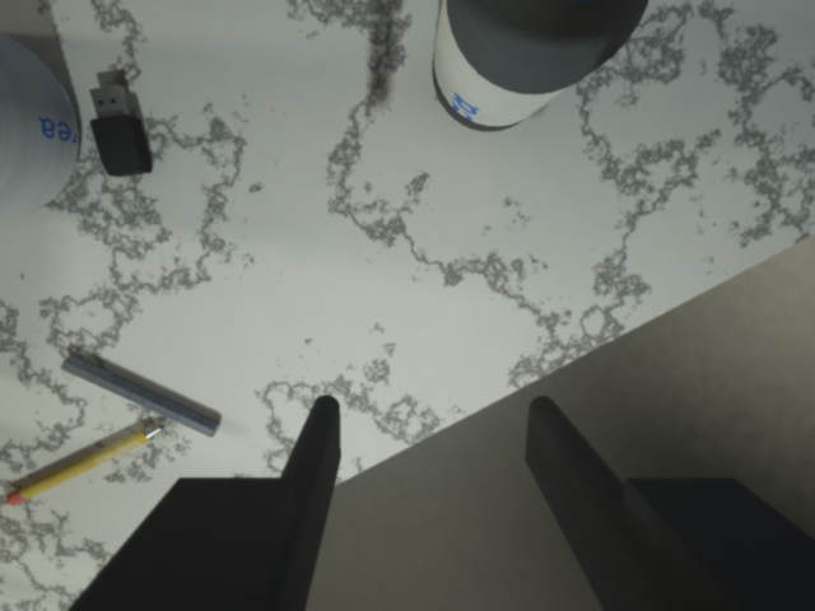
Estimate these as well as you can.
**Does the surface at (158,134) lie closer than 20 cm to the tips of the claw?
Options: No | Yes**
Yes

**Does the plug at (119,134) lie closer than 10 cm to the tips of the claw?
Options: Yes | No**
No

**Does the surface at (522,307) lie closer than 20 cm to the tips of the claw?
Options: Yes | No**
Yes

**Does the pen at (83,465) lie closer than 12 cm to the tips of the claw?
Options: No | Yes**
No

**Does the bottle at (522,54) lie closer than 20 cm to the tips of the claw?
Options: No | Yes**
Yes

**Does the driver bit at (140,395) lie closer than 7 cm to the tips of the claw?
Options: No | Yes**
No

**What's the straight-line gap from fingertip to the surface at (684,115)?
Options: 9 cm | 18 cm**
18 cm

